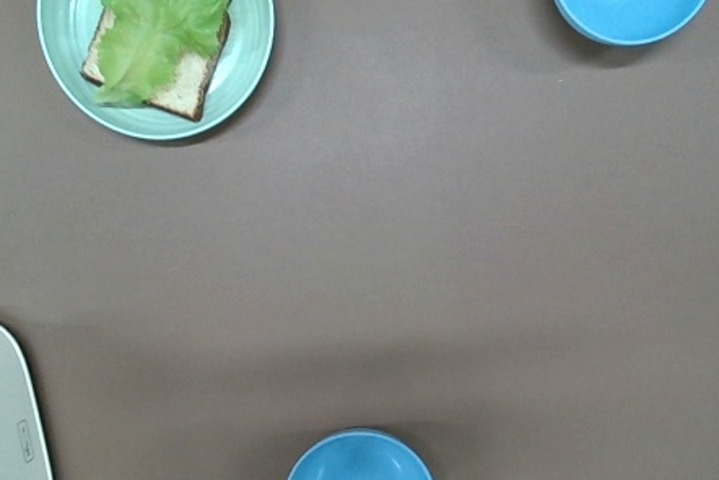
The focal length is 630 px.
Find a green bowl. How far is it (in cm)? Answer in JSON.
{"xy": [69, 10], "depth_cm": 53.8}
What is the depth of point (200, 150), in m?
0.56
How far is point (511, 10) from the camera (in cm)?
54.8
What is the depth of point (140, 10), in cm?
51.5
